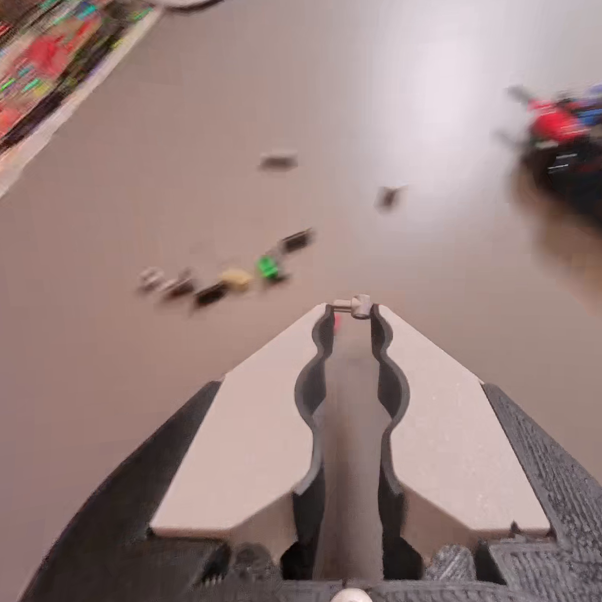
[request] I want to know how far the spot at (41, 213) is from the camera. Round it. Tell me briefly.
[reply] Depth: 22 centimeters.
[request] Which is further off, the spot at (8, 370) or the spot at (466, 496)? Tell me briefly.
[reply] The spot at (8, 370) is deeper.
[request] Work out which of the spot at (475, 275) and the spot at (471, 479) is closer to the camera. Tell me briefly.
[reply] It looks like the spot at (471, 479) is nearer.
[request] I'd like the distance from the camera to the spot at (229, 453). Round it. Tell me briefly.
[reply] About 8 centimeters from the camera.
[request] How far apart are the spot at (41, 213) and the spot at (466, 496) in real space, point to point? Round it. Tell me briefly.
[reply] I get 23 centimeters.
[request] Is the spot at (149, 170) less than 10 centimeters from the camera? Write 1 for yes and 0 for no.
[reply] 0
